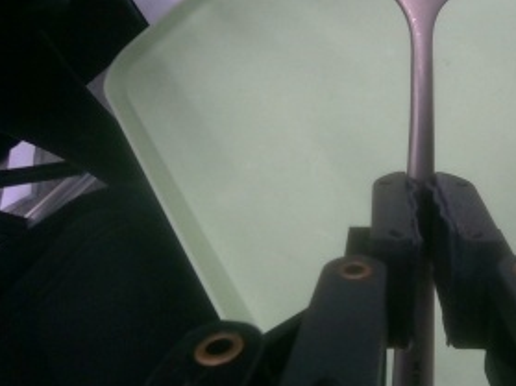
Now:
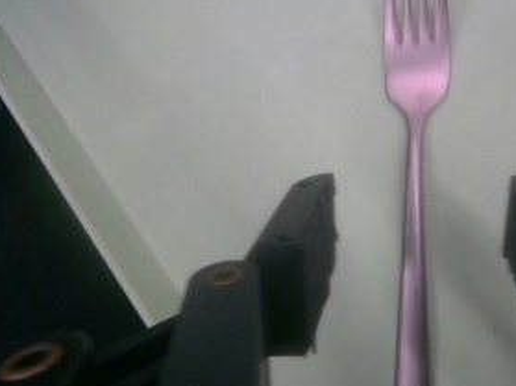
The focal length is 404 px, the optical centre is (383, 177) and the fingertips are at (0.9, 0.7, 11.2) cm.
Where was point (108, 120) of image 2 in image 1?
[211, 193]
